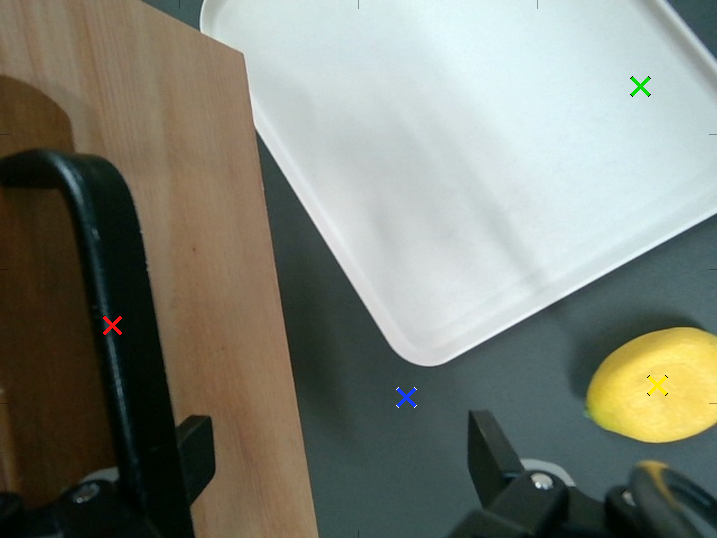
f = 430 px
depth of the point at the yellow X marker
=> 0.246 m
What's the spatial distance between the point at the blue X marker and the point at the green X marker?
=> 0.275 m
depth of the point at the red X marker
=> 0.096 m
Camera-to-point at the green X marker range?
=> 0.263 m
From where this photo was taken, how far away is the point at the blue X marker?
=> 0.360 m
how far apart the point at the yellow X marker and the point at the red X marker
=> 0.276 m
